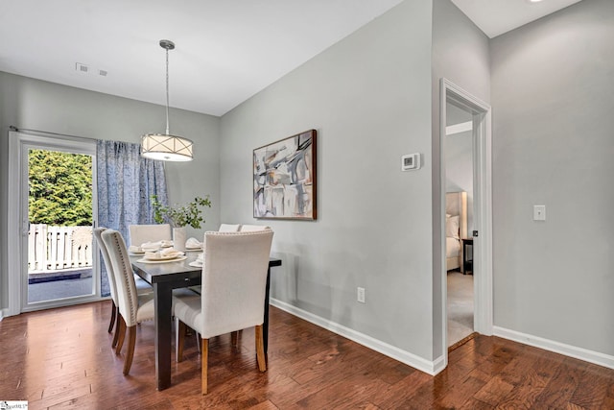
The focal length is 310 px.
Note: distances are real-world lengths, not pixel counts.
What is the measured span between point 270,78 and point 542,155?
284cm

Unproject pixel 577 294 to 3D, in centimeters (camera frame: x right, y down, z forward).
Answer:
(201, 66, 228)

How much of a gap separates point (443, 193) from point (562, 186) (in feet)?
3.19

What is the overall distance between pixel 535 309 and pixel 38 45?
4.99 m

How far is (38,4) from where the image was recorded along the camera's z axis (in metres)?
2.33

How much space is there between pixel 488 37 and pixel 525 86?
1.91 feet

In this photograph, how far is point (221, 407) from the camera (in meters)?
1.74

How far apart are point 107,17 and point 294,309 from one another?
10.4ft

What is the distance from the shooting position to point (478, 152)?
108 inches

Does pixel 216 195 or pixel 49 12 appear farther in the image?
pixel 216 195

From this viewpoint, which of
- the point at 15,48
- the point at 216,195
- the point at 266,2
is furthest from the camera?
the point at 216,195

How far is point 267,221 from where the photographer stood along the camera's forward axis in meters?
3.87

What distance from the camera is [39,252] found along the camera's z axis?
366cm

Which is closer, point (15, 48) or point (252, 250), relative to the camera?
point (252, 250)

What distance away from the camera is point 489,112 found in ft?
8.93

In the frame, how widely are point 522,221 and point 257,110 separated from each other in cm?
321

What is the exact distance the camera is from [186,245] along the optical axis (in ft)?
9.66

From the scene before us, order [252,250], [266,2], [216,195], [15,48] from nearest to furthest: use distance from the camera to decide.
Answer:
[252,250] → [266,2] → [15,48] → [216,195]

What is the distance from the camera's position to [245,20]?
2559 mm

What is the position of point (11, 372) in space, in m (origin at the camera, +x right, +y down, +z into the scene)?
(-2.05, 1.15, 2.12)

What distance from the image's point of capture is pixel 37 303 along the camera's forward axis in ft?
11.8

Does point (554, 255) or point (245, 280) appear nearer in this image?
point (245, 280)

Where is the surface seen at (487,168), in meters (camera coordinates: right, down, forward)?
(1.60, -0.32, 2.71)
